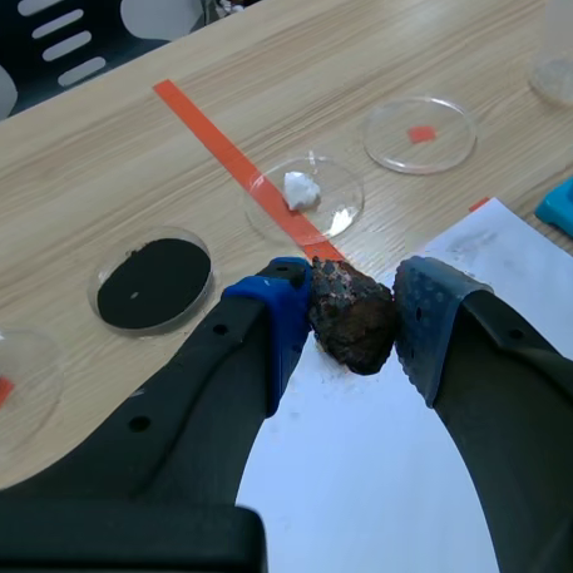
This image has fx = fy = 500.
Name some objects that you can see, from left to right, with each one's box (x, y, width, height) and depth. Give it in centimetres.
1. petri dish with black powder: [88, 227, 125, 109]; 35.0 cm
2. clear petri dish: [244, 153, 121, 93]; 37.7 cm
3. white rock: [283, 172, 37, 39]; 37.1 cm
4. clear petri dish: [362, 97, 114, 77]; 41.1 cm

